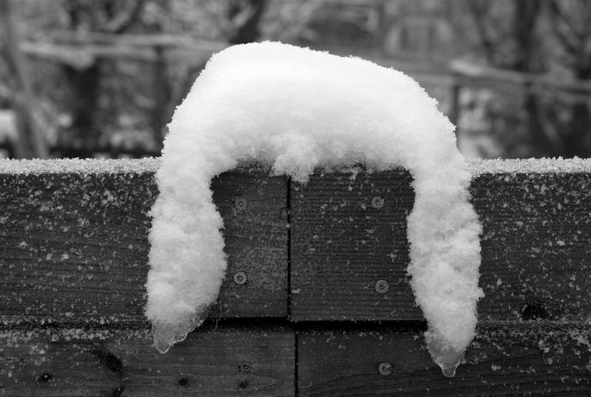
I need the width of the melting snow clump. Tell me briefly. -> About 21 centimeters, judging by the image.
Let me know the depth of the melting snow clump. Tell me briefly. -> Estimated at 57 centimeters.
